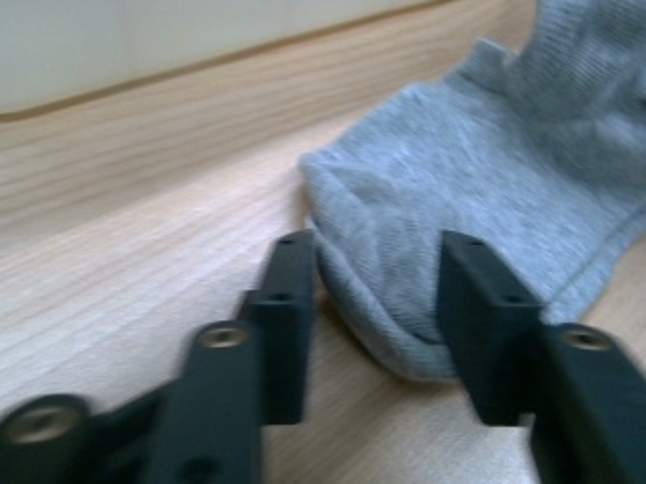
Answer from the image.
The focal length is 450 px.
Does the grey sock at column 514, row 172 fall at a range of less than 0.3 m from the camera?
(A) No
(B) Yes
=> B
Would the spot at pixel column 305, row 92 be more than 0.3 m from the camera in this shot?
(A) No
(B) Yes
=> A
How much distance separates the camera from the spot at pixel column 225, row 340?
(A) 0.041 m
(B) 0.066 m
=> B
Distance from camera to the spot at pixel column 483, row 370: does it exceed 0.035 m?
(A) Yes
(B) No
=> A
